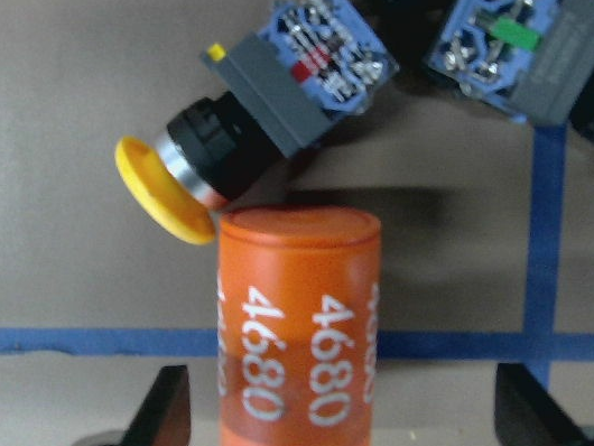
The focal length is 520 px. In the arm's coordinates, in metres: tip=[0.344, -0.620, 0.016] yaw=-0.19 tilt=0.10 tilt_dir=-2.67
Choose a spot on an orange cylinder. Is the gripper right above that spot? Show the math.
Orange cylinder: pixel (298, 275)
Spot straight below the gripper: (345, 373)
Gap right in the image ≈ -0.012 m
Gap up in the image ≈ 0.041 m
Image right, in the arm's axes = (cos(yaw), sin(yaw)) = (cos(-0.19), sin(-0.19)) = (0.982, -0.189)
Image up, in the arm's axes = (-sin(yaw), cos(yaw)) = (0.189, 0.982)
Move = gap right · image right + gap up · image up = -0.012 · (0.982, -0.189) + 0.041 · (0.189, 0.982) = (-0.004, 0.043) m
New position = tip + move = (0.344, -0.620) + (-0.004, 0.043) = (0.340, -0.577) m
Distance to move = √((-0.004)² + 0.043²) = 0.043 m
Lined up (within 0.02 m)? 0.043 ≥ 0.02, so no
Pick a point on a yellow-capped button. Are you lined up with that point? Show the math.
Yellow-capped button: pixel (172, 206)
Spot straight below the gripper: (345, 373)
Gap right in the image ≈ -0.047 m
Gap up in the image ≈ 0.056 m
Image right, in the arm's axes = (cos(yaw), sin(yaw)) = (cos(-0.19), sin(-0.19)) = (0.982, -0.189)
Image up, in the arm's axes = (-sin(yaw), cos(yaw)) = (0.189, 0.982)
Move = gap right · image right + gap up · image up = -0.047 · (0.982, -0.189) + 0.056 · (0.189, 0.982) = (-0.036, 0.064) m
New position = tip + move = (0.344, -0.620) + (-0.036, 0.064) = (0.308, -0.556) m
Distance to move = √((-0.036)² + 0.064²) = 0.073 m
Lined up (within 0.02 m)? 0.073 ≥ 0.02, so no
